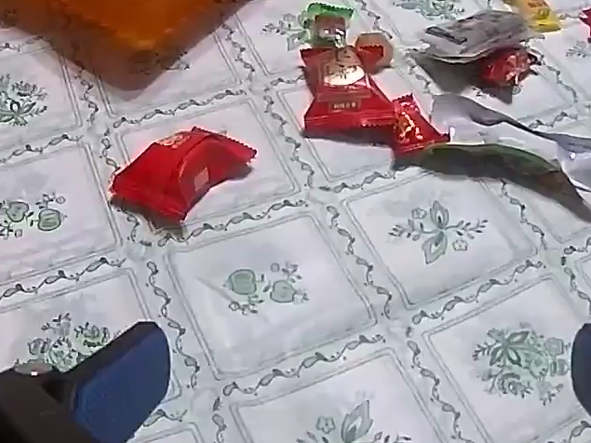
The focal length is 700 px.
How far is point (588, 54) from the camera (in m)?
0.507
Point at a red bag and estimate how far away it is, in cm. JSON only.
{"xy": [344, 88], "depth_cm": 40.0}
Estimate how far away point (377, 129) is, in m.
0.418
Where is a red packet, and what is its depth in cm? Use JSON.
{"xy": [183, 176], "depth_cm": 34.3}
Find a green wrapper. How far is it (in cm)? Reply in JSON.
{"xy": [486, 161], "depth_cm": 41.5}
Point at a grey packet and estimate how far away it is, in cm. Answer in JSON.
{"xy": [472, 39], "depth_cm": 43.9}
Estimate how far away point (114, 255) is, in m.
0.332
